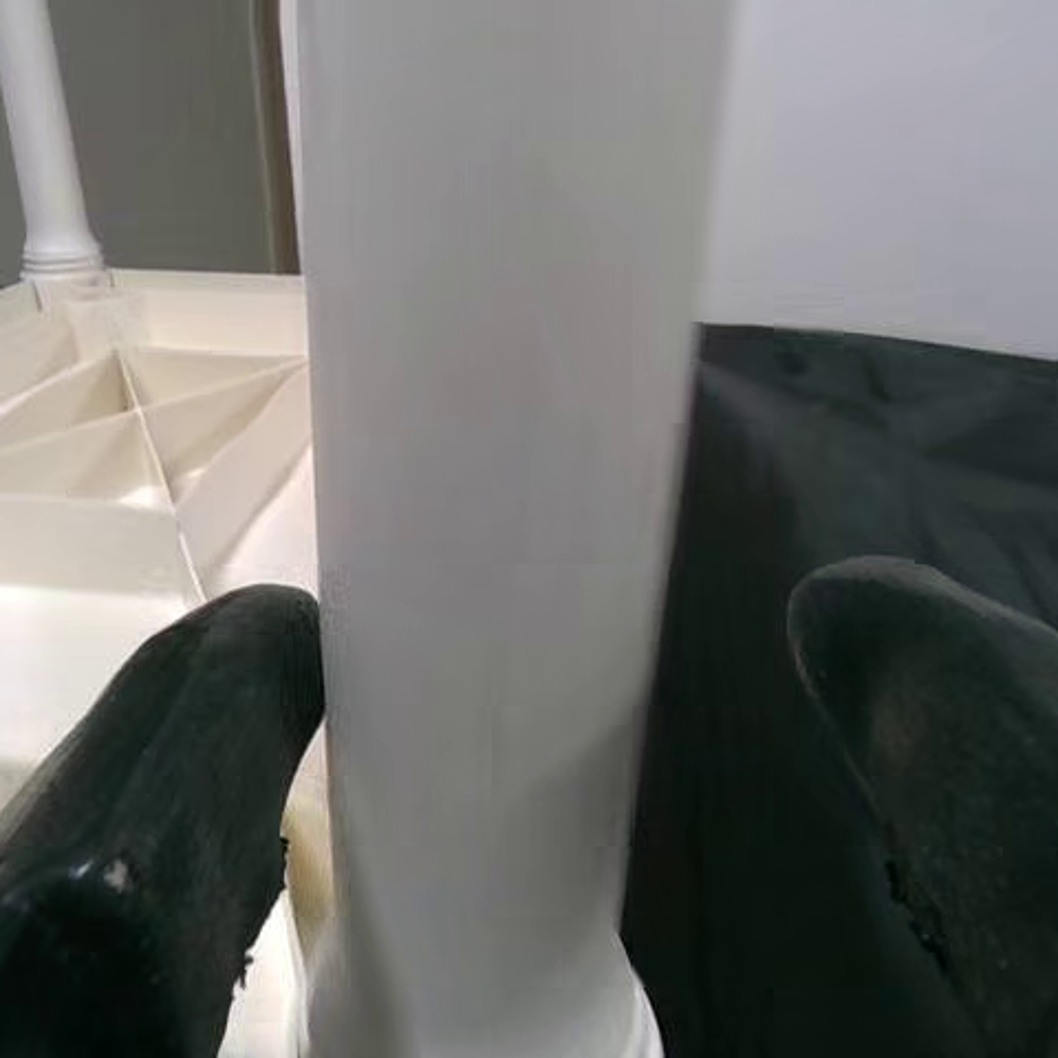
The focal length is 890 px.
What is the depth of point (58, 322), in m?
0.517
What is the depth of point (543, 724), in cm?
7.5
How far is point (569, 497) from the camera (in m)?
0.067
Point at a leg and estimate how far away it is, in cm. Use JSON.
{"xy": [492, 508], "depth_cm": 6.7}
